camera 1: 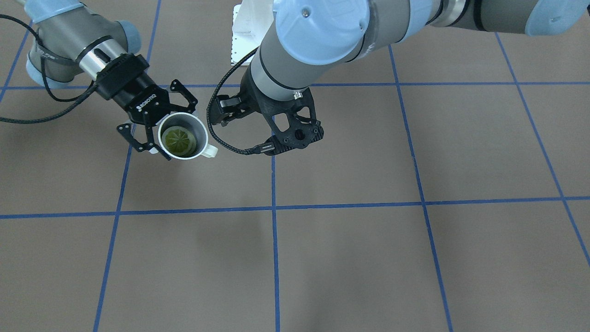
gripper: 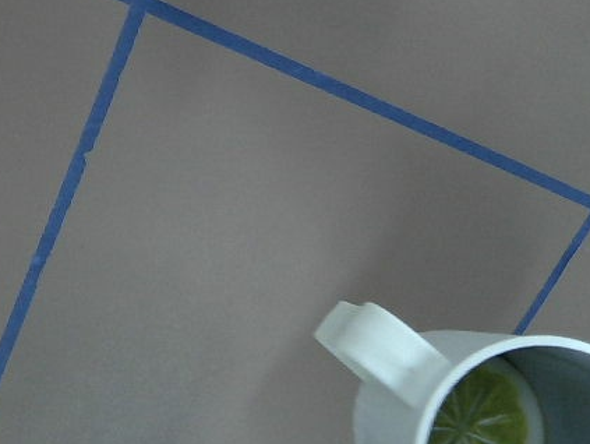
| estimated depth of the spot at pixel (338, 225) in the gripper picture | 19 inches |
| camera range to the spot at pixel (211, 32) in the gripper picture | 16 inches |
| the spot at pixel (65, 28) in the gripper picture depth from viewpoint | 15 inches |
